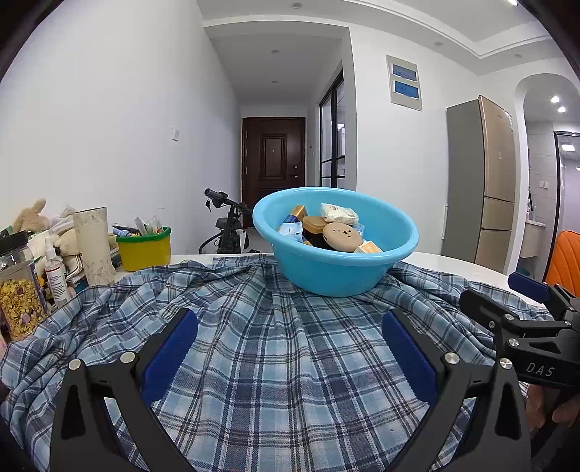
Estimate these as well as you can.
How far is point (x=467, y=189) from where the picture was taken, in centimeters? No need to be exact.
136 cm
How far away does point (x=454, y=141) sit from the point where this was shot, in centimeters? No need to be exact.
140 cm
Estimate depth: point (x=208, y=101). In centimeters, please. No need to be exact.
172 cm
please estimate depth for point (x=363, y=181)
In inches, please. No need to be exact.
62 in
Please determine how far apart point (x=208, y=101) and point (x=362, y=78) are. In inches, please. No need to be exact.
56 in
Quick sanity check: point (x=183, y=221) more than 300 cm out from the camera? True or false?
false
